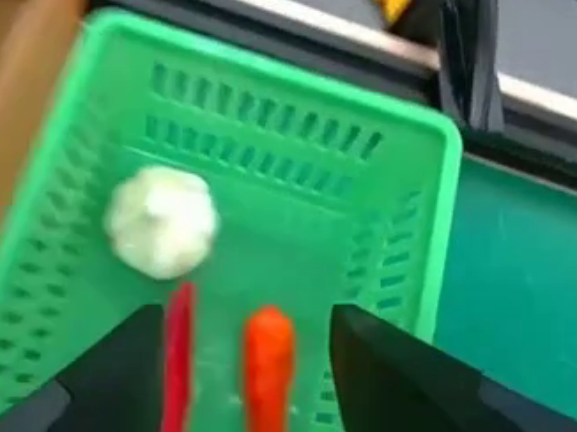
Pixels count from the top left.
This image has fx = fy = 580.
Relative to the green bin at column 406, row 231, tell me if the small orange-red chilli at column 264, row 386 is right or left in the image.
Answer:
left
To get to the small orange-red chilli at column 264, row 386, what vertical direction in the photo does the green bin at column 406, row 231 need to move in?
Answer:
down
